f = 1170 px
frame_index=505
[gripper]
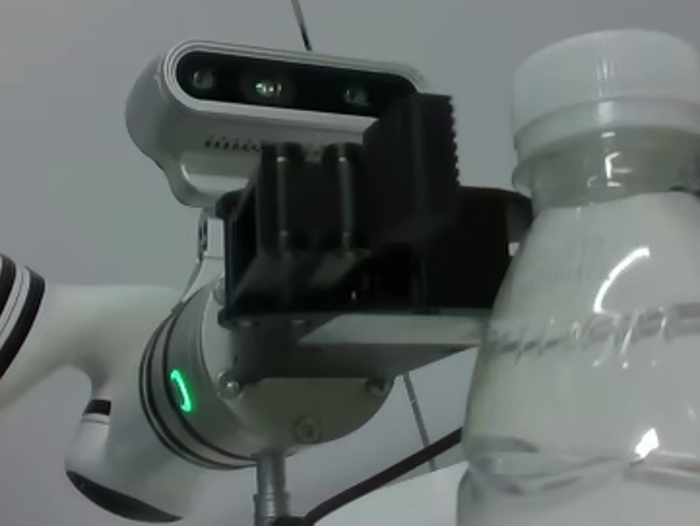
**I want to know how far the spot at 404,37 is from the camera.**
approx. 74.5 cm

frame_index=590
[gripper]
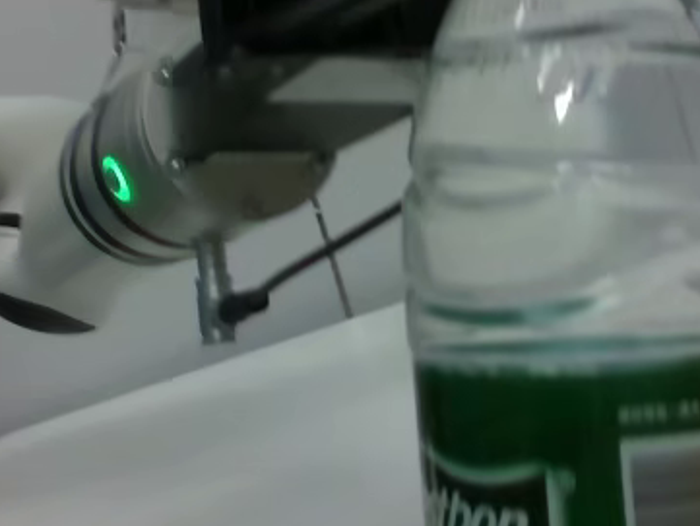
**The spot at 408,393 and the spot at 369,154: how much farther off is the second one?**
approx. 13.2 cm

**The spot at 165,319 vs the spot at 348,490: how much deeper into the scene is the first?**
approx. 21.7 cm

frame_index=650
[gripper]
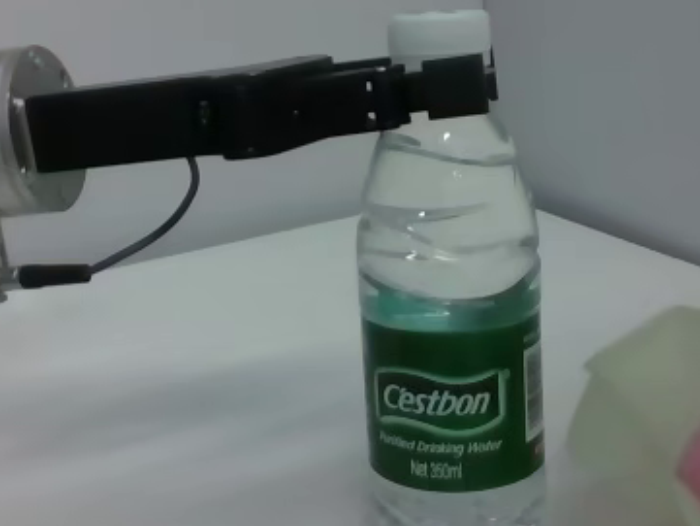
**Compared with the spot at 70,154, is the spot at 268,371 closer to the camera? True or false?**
false

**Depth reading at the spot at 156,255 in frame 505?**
approx. 75.3 cm

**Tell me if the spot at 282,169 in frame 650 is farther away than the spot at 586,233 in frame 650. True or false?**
true

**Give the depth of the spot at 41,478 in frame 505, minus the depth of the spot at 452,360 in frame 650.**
40.0 cm

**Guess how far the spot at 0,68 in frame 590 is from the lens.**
approx. 71.3 cm

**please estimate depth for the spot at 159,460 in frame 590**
approx. 64.2 cm

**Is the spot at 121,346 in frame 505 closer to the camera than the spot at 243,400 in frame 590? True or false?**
true

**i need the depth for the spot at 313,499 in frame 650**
approx. 43.3 cm

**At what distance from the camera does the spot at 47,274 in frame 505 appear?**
approx. 74.8 cm

